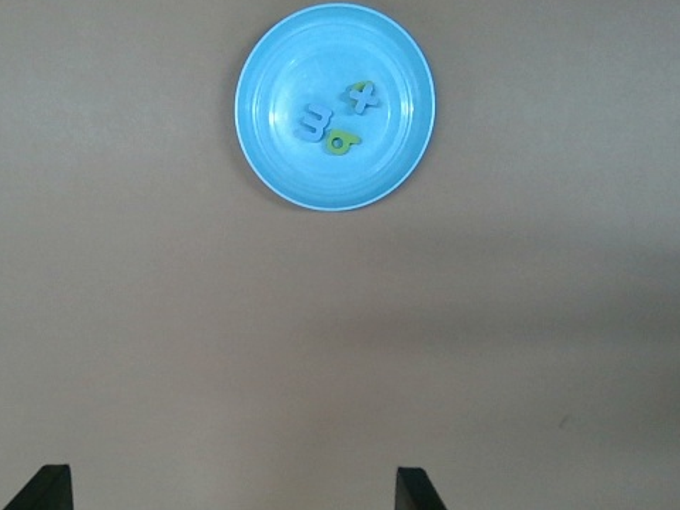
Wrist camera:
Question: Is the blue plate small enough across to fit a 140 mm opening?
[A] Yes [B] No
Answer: B

